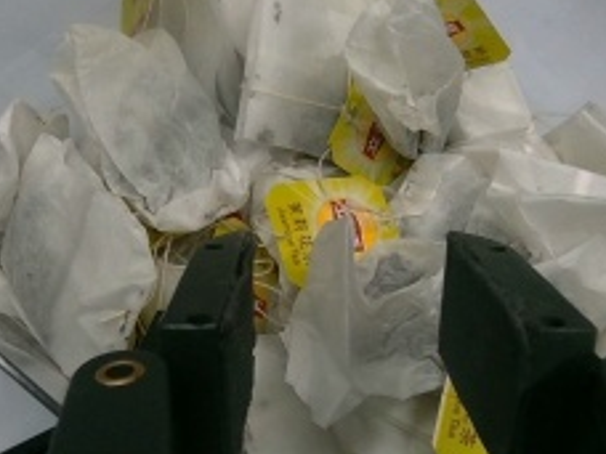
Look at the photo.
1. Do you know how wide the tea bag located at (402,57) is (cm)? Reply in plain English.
The span of the tea bag located at (402,57) from edge to edge is 2.3 centimetres.
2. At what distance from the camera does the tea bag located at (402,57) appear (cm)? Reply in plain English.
Relative to the camera, the tea bag located at (402,57) sits at a depth of 12.7 centimetres.
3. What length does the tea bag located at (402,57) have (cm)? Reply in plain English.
The physical length of the tea bag located at (402,57) comes to roughly 3.7 centimetres.
